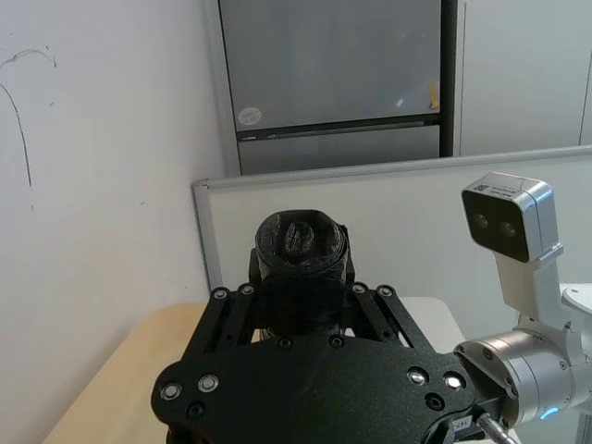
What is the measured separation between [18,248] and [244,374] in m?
0.382

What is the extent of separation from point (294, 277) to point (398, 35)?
1.017 m

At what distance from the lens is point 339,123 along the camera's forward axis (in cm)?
103.6

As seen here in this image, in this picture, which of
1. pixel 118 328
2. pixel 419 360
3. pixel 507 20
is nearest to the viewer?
pixel 419 360

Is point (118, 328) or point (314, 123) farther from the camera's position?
point (314, 123)

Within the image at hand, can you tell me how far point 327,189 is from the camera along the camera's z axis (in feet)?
2.674

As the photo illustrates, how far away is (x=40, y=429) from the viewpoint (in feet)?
1.278

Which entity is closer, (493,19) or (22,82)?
(22,82)

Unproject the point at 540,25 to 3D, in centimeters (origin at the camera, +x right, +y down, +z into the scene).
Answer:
(59.5, -48.9, 88.0)

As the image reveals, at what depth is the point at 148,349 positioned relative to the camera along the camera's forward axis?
529 mm

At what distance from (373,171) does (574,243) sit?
500 millimetres

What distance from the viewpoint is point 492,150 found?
3.196 feet

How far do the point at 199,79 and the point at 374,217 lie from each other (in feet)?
1.775

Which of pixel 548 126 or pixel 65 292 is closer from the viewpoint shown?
pixel 65 292

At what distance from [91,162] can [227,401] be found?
0.490 meters

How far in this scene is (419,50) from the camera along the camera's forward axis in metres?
0.976

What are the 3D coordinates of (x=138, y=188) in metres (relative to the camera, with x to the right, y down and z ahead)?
(-0.263, -0.063, 0.604)

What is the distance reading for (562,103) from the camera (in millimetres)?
930

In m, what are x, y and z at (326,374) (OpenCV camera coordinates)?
(0.009, 0.042, 0.104)

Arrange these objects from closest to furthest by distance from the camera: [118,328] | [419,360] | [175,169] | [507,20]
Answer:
[419,360], [118,328], [175,169], [507,20]

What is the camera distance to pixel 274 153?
1062 millimetres

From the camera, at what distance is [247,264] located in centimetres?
87.3

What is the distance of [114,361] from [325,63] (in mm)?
868
